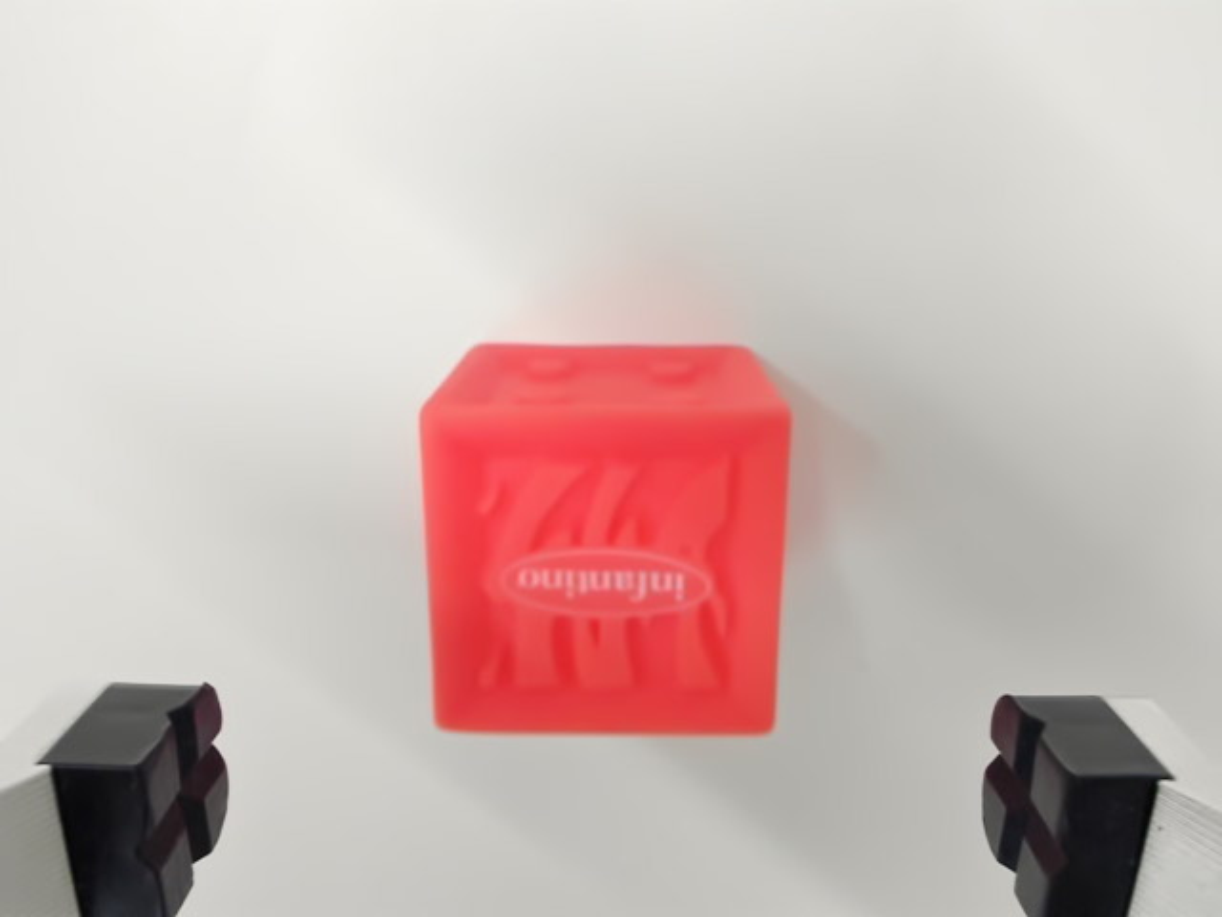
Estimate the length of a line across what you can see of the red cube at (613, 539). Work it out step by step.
True size ≈ 5.3 cm
Edge pixels: (428, 539), (783, 539)
Size in the image = 783 − 428 = 355 px
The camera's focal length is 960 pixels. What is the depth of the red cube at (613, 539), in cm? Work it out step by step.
Depth = focal length × true size / size in the image = 960 × 5.3 / 355 = 14.3 cm
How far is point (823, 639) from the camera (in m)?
0.209
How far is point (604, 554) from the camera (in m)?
0.144
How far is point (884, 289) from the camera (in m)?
0.188
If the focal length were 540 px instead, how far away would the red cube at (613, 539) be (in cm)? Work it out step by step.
Depth = focal length × true size / size in the image = 540 × 5.3 / 355 = 8.1 cm
